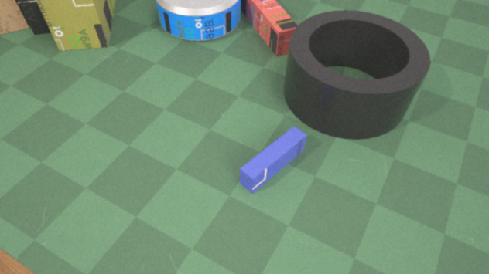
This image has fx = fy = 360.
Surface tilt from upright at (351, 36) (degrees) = 0
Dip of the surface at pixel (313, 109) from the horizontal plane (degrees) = 90
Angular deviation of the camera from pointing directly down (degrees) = 41
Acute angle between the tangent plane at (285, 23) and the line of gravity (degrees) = 90
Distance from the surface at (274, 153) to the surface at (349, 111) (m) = 0.064
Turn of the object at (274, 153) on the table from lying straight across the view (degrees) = 45
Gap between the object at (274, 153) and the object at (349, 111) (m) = 0.023
